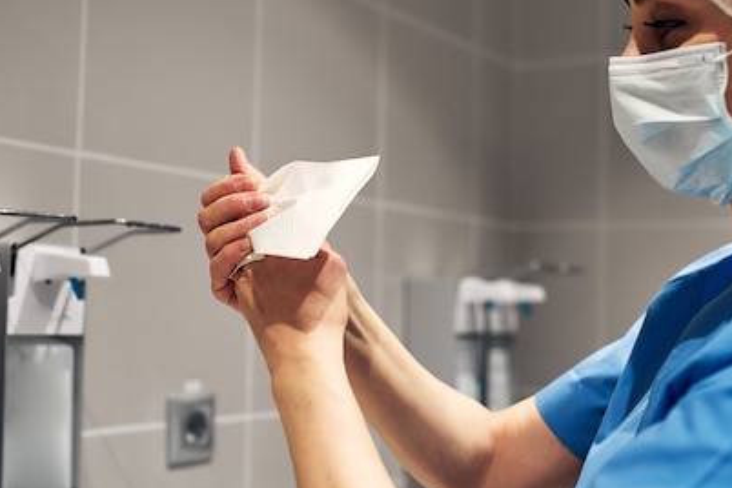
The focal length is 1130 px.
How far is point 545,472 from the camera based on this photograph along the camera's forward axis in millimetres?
1213

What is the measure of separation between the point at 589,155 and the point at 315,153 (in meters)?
0.95

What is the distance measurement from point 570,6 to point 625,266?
0.65 metres

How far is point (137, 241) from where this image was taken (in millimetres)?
1643

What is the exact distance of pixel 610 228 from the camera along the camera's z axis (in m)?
2.70

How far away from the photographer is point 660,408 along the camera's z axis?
2.93 ft

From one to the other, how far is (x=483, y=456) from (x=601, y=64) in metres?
1.69

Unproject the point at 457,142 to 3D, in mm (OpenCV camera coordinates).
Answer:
(206, -226, 2535)

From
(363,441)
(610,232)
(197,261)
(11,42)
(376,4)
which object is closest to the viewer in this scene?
(363,441)

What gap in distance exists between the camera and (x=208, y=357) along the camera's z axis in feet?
5.84

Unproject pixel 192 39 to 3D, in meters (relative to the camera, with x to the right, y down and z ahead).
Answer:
(-0.27, -0.31, 1.75)

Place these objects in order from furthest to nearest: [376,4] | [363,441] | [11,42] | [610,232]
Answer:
[610,232]
[376,4]
[11,42]
[363,441]

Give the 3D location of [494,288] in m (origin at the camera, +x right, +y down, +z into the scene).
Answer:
(0.26, 0.09, 2.32)

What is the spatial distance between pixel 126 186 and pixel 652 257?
4.69 ft

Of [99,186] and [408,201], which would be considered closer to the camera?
[99,186]

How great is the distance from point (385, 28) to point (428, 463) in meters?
1.25

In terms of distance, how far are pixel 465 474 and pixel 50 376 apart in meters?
0.54

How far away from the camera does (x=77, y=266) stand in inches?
53.1

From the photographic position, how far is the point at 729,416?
0.76 metres

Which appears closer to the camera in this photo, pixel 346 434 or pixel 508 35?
pixel 346 434

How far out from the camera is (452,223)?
2502mm

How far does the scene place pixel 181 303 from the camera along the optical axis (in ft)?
5.66

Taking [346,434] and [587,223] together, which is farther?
[587,223]
